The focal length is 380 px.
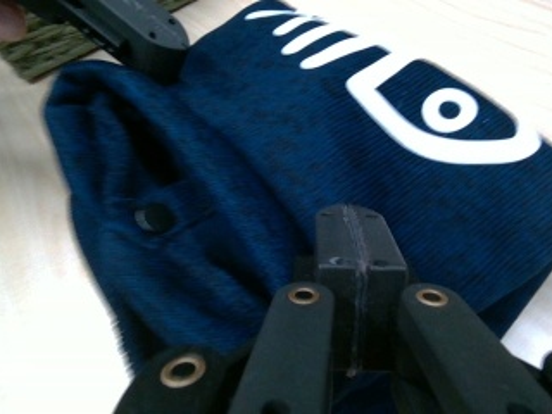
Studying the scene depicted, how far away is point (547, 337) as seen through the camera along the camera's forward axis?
0.139m

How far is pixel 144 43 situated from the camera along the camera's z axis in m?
0.157

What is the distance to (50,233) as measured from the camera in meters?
0.222

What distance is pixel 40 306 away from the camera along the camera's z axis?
197 mm

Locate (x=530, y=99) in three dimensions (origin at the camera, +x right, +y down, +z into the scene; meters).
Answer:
(0.148, -0.063, 0.204)

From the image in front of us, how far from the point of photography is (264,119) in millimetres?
157

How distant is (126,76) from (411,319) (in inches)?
5.88

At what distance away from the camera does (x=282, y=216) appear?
0.124 m

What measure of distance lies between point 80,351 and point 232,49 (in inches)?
6.32

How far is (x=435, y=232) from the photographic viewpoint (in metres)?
0.128

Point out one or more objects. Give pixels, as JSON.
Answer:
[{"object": "small dark button", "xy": [152, 216]}]

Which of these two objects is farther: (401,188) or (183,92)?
(183,92)

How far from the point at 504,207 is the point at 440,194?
0.073ft

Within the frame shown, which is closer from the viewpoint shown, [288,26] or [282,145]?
[282,145]

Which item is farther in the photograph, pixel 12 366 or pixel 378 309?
pixel 12 366

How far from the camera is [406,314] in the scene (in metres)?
0.065

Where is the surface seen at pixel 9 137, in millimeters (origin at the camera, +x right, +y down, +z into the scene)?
(-188, -50, 281)

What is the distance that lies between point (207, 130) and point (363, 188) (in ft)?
0.222
